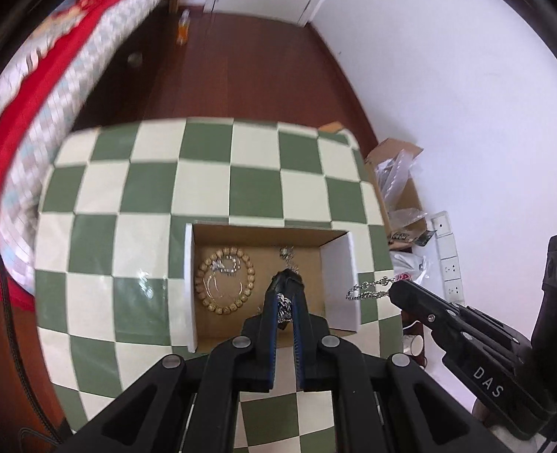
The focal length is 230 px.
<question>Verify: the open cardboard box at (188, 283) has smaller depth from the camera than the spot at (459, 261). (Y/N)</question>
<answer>Y</answer>
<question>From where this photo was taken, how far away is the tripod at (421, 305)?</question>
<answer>I don't see any tripod in this image.</answer>
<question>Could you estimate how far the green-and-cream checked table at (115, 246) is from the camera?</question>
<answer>Looks like 0.223 metres.</answer>
